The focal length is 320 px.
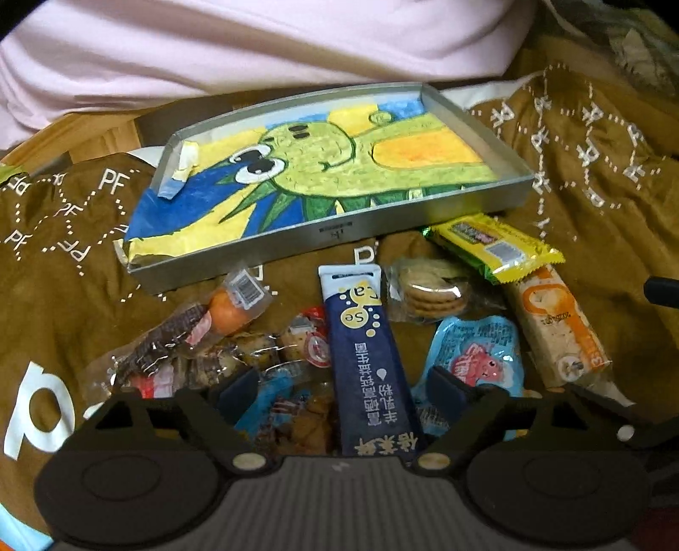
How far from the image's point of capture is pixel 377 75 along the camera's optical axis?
0.35 meters

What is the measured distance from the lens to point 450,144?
1.035 ft

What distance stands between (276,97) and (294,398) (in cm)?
39.0

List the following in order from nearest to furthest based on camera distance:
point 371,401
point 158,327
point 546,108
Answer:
point 371,401 → point 158,327 → point 546,108

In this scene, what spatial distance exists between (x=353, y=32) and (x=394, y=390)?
43.0 centimetres

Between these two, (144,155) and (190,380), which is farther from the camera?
(144,155)

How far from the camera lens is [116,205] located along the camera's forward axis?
268 mm

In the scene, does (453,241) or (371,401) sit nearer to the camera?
(371,401)

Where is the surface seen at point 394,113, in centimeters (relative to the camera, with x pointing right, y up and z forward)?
(6.9, 24.2, 36.8)

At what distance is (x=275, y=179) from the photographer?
0.975 ft

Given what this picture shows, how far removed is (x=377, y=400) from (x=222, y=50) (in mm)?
412

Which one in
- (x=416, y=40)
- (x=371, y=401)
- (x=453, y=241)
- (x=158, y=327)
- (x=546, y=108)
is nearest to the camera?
(x=371, y=401)

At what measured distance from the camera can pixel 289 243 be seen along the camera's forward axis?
22.4 cm

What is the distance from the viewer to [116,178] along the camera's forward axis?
26.7 centimetres

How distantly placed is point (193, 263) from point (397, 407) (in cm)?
17.2

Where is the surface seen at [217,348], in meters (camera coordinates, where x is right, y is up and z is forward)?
(-0.072, -0.031, 0.169)

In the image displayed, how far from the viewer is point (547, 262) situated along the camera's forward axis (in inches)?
6.31

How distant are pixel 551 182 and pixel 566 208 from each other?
41mm

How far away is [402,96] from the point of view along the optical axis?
373mm

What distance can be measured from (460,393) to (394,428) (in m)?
0.04

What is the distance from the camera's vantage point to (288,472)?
0.06 m

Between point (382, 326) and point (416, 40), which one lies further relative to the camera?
point (416, 40)

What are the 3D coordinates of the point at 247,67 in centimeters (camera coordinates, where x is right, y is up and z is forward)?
(-11.9, 28.4, 30.5)
